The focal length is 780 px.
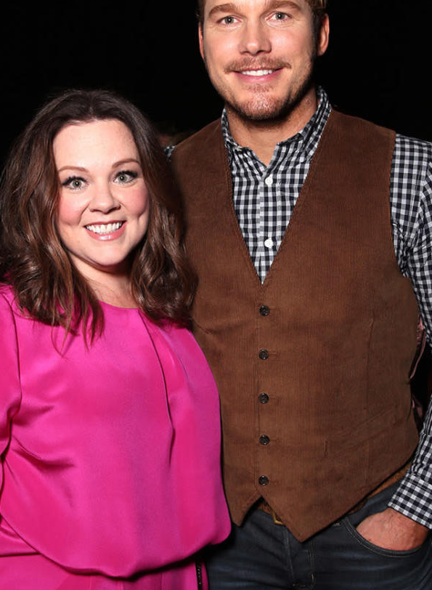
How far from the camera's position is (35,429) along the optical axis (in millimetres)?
1214

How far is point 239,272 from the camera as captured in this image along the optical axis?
148 centimetres

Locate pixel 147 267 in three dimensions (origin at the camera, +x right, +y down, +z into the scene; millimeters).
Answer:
(-129, -52, 1457)

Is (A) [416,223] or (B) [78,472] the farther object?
(A) [416,223]

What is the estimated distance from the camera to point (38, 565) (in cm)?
126

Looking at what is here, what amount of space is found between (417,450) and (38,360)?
77cm

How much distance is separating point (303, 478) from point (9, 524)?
55 cm

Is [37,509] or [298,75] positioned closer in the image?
[37,509]

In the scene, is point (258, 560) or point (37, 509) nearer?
point (37, 509)

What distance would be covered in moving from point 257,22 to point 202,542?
96cm

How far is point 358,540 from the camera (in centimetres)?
148

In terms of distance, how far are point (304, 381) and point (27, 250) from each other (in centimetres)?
55

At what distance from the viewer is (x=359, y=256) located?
1.45 m

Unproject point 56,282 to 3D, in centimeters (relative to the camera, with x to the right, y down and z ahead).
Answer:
(-26, -2, 128)

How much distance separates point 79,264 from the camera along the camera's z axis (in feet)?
4.55

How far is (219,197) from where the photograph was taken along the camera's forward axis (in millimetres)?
1568

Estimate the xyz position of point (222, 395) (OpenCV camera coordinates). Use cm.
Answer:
(1, 20, 151)

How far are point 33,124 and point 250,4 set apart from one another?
1.56 feet

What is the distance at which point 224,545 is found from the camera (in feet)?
5.14

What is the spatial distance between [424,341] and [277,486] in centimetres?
55

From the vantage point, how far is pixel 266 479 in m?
1.48
